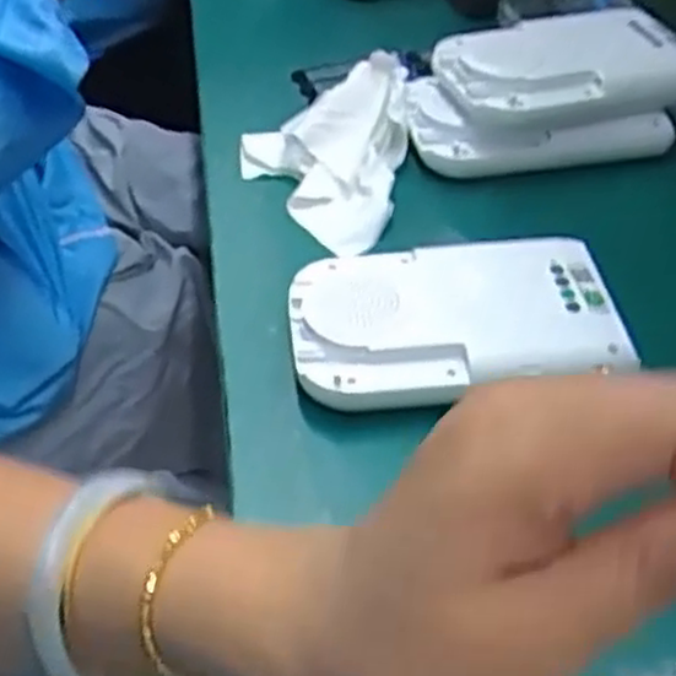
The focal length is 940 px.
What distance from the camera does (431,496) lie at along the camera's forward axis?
7.84 inches

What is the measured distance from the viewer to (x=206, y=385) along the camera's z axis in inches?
32.58

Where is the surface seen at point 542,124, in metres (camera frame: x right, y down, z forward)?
(0.115, -0.120, 0.529)

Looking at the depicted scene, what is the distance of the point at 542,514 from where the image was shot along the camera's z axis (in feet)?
0.619

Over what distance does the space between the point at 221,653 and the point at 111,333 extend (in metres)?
0.567

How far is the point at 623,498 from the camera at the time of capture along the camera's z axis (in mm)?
186

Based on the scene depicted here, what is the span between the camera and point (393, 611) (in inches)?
8.09

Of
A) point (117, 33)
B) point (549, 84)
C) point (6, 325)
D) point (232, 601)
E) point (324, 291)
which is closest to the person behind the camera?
point (232, 601)

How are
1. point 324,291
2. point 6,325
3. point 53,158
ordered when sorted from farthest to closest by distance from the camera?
point 53,158
point 6,325
point 324,291

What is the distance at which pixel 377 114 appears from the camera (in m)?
0.550

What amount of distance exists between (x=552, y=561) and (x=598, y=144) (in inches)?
15.78

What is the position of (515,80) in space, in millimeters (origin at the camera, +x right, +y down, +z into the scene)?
(99, -144, 525)

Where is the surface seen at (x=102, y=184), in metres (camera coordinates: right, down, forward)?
(-0.205, -0.134, 0.826)

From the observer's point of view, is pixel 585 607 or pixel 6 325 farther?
pixel 6 325

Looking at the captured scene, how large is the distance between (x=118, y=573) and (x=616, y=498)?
0.143 m

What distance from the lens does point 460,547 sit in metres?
0.194

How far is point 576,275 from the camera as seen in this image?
0.444 meters

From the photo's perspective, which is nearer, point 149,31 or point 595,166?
point 595,166

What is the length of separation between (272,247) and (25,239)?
1.073 ft

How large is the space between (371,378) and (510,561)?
0.737ft

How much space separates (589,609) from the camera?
0.191m

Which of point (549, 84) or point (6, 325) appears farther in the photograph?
point (6, 325)

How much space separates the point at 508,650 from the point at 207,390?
0.648 metres
